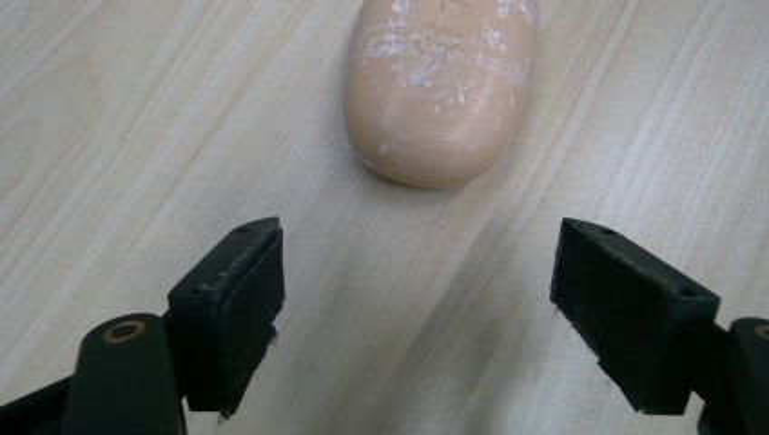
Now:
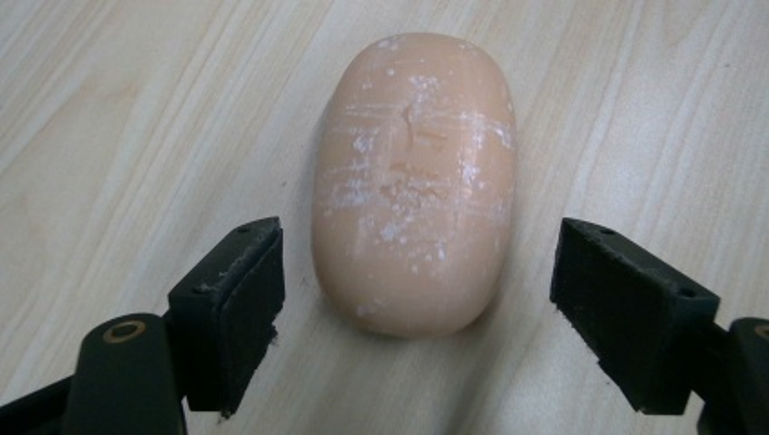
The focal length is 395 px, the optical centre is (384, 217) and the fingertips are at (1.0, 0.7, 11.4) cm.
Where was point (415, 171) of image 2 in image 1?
[445, 30]
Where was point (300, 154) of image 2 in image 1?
[337, 38]
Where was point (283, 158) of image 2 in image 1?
[322, 41]
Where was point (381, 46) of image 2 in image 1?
out of view
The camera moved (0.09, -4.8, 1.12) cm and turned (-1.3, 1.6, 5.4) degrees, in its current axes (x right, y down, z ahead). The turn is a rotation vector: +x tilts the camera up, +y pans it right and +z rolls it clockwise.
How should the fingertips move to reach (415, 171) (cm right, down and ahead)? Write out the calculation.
Same point in image 1: (445, 30)
Lens distortion: small
Corrected for the turn = (445, 30) rotated by (1.3, -1.6, -5.4) degrees = (416, 15)
Parallax in y = 15 − 171 = -156 px
Pixels from centre = 15 − 217 = -202 px
Depth = (focal length × move down − pixels from centre × move ahead) / parallax = (395 × (-4.8) − (-202) × 1.12) / (-156) = (-1896 − (-226.24)) / (-156) = -1669.76 / (-156) = 10.7 cm
Right of the camera = (x − centre x) × depth / focal length = (415 − 384) × 10.7 / 395 = 0.8 cm
Down from the camera = (y − centre y) × depth / focal length = (171 − 217) × 10.7 / 395 = -1.2 cm
Offset = (right, down, depth) − fingertips = (0.8, -1.2, 10.7) − (1.0, 0.7, 11.4) = (-0.2, -1.9, -0.7) cm
Between the fingers? no
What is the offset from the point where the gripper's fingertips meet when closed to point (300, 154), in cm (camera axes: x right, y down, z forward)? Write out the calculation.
Same point in image 1: (337, 38)
Lens distortion: small
Corrected for the turn = (337, 38) rotated by (1.3, -1.6, -5.4) degrees = (308, 32)
Parallax in y = 32 − 154 = -122 px
Pixels from centre = 32 − 217 = -185 px
Depth = (focal length × move down − pixels from centre × move ahead) / parallax = (395 × (-4.8) − (-185) × 1.12) / (-122) = (-1896 − (-207.2)) / (-122) = -1688.8 / (-122) = 13.8 cm
Right of the camera = (x − centre x) × depth / focal length = (300 − 384) × 13.8 / 395 = -2.9 cm
Down from the camera = (y − centre y) × depth / focal length = (154 − 217) × 13.8 / 395 = -2.2 cm
Offset = (right, down, depth) − fingertips = (-2.9, -2.2, 13.8) − (1.0, 0.7, 11.4) = (-3.9, -2.9, 2.4) cm
Between the fingers? no
